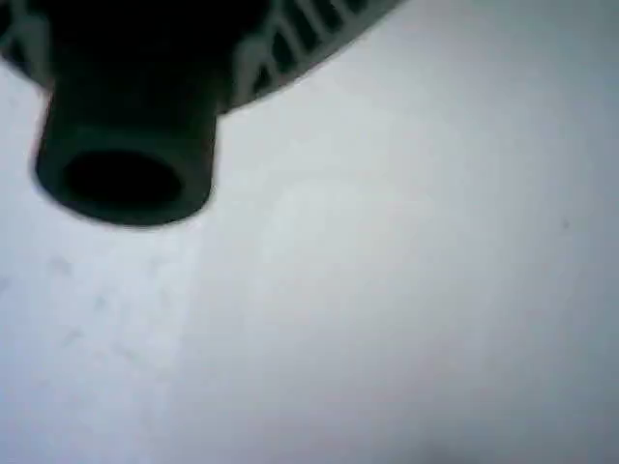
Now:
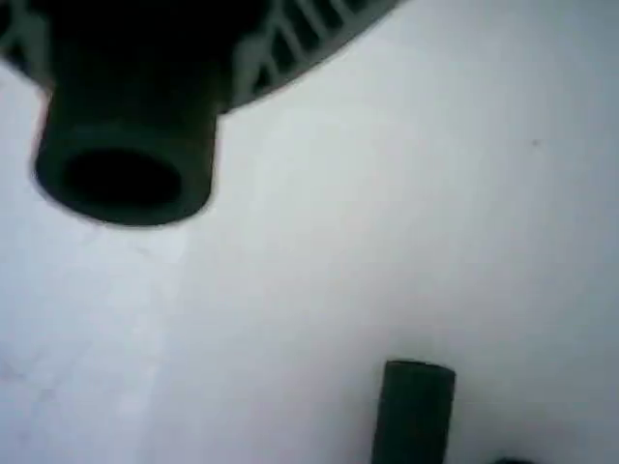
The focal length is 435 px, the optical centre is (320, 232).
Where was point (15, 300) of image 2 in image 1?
out of view
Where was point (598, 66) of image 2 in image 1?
out of view
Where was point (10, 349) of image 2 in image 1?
out of view
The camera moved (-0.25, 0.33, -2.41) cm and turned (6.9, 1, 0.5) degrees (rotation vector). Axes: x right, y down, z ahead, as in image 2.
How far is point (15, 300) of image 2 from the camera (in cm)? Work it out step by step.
Match in image 1: out of view, so can't triangulate
Depth by eye ≈ 24.9 cm
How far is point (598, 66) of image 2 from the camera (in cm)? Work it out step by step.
Match in image 1: out of view, so can't triangulate
Depth by eye ≈ 28.6 cm
